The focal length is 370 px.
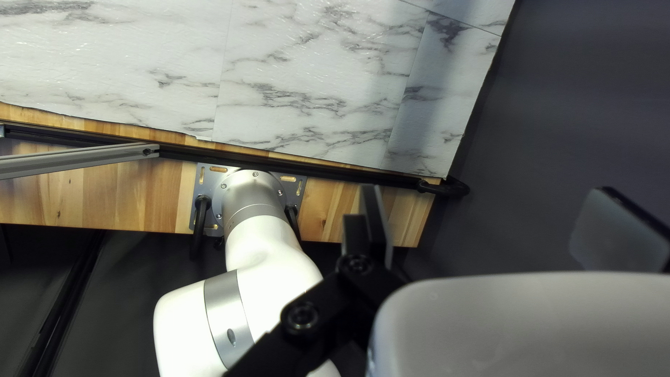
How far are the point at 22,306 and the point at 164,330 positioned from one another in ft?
2.002

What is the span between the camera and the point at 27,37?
46.4 cm

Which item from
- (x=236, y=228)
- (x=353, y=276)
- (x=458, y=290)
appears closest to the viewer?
(x=458, y=290)

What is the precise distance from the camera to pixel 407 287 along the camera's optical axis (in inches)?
3.14

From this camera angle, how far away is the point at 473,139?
727 millimetres

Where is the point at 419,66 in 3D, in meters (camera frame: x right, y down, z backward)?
(0.165, -0.215, -0.635)

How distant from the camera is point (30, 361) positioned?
2.196ft

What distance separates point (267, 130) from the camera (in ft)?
1.970

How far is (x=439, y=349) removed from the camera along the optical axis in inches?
2.61

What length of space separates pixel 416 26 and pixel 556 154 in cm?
30.1

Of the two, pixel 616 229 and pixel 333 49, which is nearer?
pixel 616 229

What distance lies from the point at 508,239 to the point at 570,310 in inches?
24.78

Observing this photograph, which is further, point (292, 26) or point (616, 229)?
point (292, 26)

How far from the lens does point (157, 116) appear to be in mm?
544

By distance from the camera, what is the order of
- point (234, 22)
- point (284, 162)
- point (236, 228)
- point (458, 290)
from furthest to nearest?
point (284, 162) → point (234, 22) → point (236, 228) → point (458, 290)

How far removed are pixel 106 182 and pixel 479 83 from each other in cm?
66.2

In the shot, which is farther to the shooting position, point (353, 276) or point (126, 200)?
point (126, 200)

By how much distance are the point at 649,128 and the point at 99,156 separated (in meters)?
0.697

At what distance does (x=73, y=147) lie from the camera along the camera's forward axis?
52.6cm

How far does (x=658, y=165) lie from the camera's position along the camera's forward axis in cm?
44.6

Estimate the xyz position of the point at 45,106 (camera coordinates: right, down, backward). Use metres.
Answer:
(-0.379, -0.114, -0.499)

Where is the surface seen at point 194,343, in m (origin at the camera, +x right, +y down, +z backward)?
(-0.123, 0.146, -0.350)

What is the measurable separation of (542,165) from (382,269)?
59.5 cm
